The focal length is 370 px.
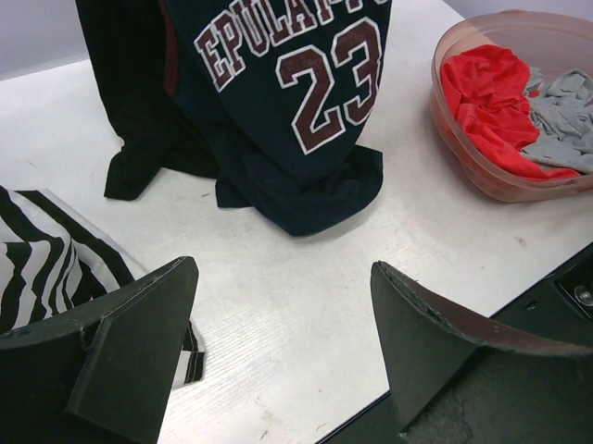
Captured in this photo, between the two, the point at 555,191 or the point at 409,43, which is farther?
the point at 409,43

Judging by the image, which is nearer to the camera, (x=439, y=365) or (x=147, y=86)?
(x=439, y=365)

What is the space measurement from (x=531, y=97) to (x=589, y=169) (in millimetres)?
204

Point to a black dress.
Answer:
(131, 103)

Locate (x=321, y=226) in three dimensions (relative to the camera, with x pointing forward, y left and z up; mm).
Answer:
(476, -34, 0)

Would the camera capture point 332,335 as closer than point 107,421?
No

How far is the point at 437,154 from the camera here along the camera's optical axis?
0.61 metres

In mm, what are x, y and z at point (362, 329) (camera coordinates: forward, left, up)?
(456, -85, -130)

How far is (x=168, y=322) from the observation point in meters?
0.12

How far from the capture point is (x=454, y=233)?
21.17 inches

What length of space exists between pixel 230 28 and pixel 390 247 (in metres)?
0.34

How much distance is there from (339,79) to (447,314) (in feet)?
1.08

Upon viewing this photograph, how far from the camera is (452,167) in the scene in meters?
0.60

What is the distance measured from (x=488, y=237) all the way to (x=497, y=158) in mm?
127

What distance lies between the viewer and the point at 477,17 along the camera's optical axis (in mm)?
608

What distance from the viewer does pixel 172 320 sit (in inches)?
4.85

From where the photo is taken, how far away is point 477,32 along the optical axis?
624mm

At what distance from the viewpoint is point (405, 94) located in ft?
2.19
